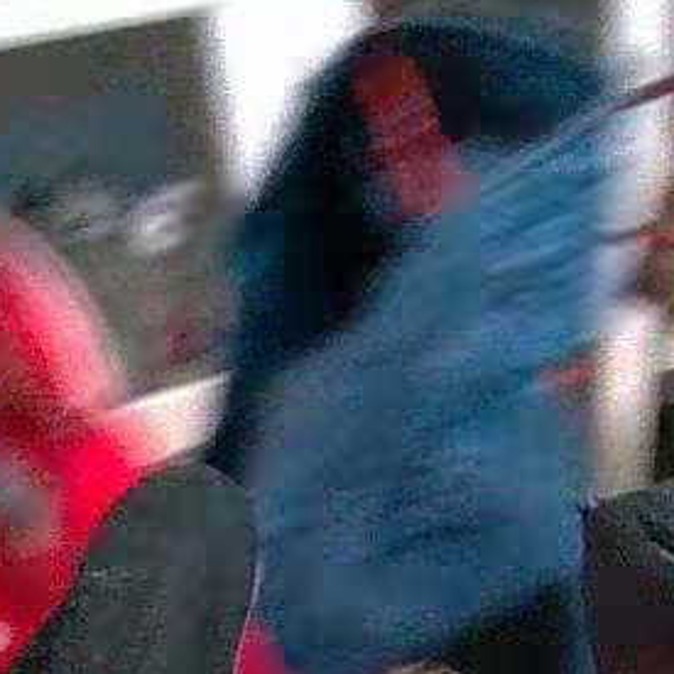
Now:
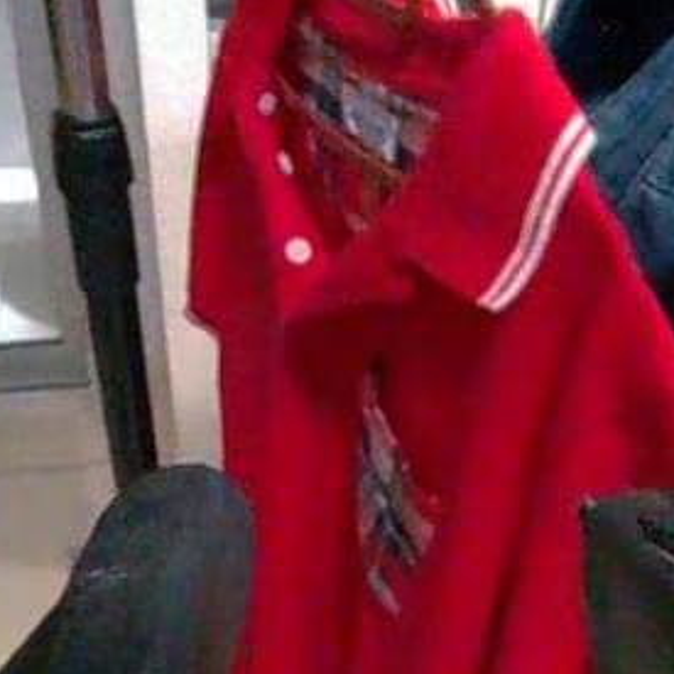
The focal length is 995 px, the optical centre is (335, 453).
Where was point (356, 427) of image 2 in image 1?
out of view
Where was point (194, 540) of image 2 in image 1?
on the gripper
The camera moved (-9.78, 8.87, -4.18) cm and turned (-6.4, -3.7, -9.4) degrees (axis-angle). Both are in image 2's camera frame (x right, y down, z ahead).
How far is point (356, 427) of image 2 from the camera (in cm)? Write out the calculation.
Same point in image 1: out of view, so can't triangulate
Depth ~ 44.5 cm
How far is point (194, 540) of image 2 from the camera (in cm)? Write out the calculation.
Same point in image 1: it moves with the camera, so can't triangulate
Depth ~ 8.0 cm
